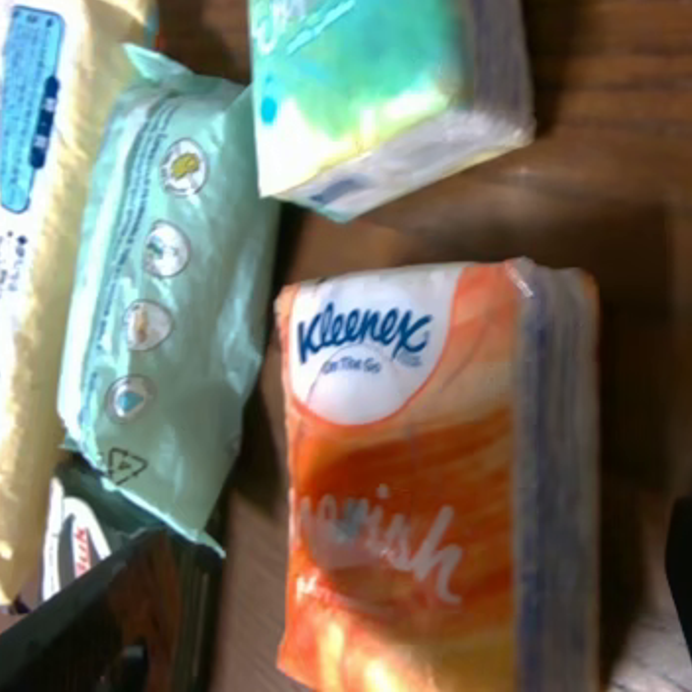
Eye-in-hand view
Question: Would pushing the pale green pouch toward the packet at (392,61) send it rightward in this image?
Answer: Yes

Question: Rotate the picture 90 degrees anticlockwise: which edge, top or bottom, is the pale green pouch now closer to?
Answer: Bottom

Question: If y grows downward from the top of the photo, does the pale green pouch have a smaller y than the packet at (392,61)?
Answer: No

